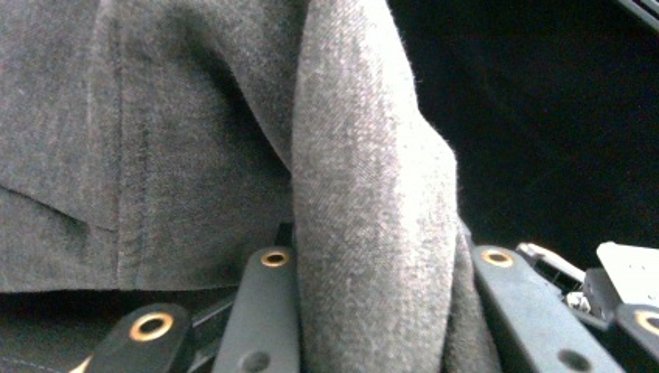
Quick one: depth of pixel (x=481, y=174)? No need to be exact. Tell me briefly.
Estimated at 111 cm.
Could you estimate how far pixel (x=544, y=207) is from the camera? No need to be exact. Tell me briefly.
Roughly 102 cm from the viewpoint.
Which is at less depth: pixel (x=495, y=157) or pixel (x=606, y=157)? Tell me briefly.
Pixel (x=606, y=157), by the look of it.
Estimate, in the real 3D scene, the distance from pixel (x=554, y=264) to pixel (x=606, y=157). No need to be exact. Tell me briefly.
Roughly 88 cm in a straight line.
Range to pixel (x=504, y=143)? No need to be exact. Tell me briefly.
105 cm from the camera.
